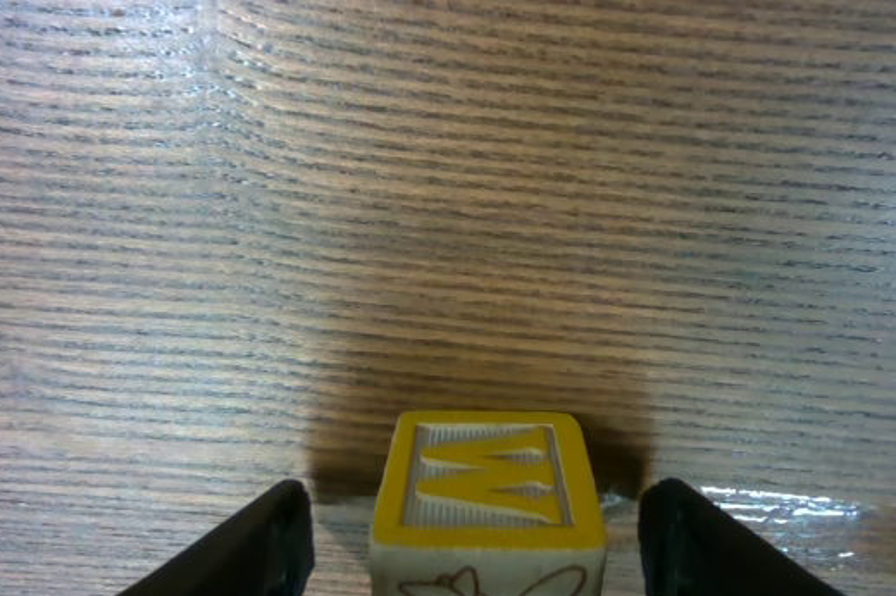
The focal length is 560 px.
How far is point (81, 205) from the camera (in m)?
0.08
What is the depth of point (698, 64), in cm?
7.3
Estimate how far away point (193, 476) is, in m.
0.10
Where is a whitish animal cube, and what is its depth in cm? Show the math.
Pixel: (490, 534)
Endpoints: (374, 515), (600, 515)
Size in pixels = 600 - 374 = 226 px
True size ≈ 2.9 cm
Distance from the camera = focal length × true size / size in pixels = 560 × 2.9 / 226 = 7.2 cm
